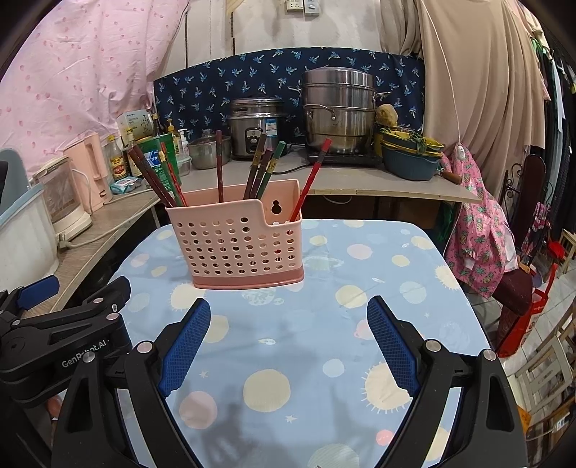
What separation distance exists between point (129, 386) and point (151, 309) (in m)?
0.313

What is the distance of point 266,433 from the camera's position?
6.44 inches

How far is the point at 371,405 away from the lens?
7.09 inches

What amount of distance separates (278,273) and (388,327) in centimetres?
25.9

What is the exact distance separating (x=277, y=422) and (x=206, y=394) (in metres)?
0.087

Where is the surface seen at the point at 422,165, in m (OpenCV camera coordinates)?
(0.439, -0.255, 0.613)

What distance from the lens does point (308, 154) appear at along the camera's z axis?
29.57 inches

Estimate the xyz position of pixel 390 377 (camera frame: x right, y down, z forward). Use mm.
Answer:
(116, 155, 204)

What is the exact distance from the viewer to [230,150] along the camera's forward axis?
2.803 feet

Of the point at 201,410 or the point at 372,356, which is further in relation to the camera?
the point at 372,356

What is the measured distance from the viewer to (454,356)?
0.195 ft

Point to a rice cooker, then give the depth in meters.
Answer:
(256,126), 0.767 meters

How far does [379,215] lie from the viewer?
756mm

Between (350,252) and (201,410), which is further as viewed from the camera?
(350,252)

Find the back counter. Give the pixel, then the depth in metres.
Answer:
(360,180), 0.644 metres

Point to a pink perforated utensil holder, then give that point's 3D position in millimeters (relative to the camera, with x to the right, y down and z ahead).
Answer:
(239,246), at (-68, 6, 301)

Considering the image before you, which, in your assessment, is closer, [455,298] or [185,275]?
[455,298]

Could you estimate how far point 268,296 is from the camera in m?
0.326

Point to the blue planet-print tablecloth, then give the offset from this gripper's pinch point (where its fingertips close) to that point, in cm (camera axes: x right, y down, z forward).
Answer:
[316,298], offset (3.9, 4.6, 18.7)

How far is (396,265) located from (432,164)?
0.490m

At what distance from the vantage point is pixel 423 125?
834 mm
